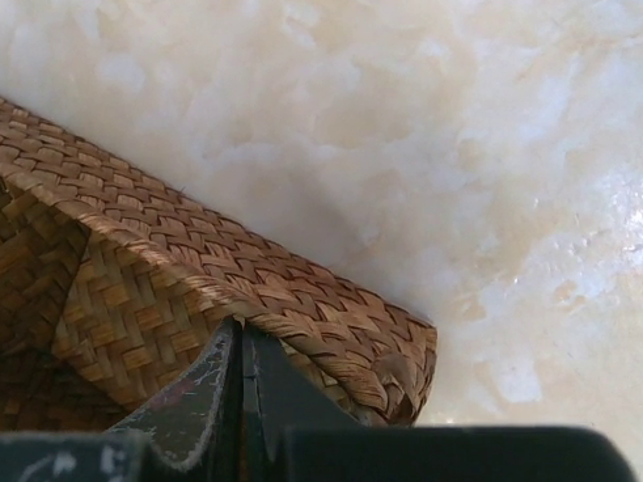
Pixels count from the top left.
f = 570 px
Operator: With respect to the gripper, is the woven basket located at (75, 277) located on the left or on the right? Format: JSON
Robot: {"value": "left"}
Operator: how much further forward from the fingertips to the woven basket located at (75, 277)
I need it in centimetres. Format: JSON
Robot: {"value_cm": 7.1}
